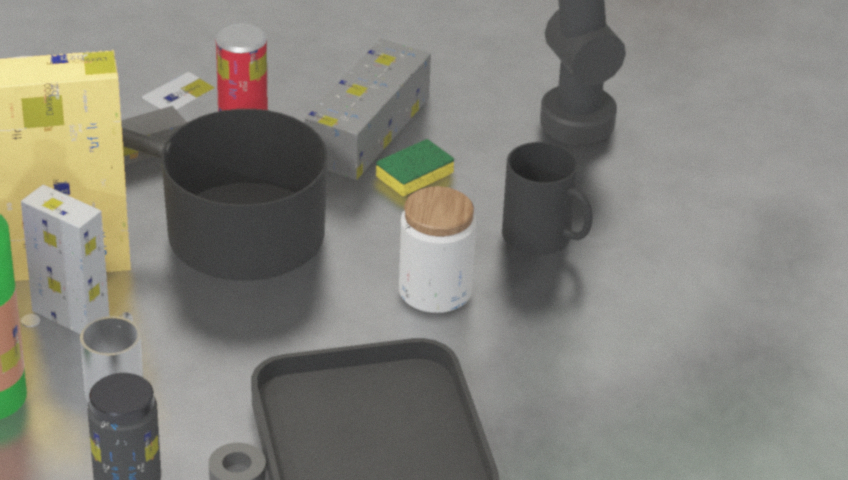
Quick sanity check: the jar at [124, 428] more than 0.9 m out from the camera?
yes
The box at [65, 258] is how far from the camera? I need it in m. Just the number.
2.42
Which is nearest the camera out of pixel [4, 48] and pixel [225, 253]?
pixel [225, 253]
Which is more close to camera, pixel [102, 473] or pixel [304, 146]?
pixel [102, 473]
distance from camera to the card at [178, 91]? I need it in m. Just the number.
2.88
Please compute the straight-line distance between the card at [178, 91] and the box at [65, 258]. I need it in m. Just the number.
0.51
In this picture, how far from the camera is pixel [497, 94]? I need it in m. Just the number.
2.90
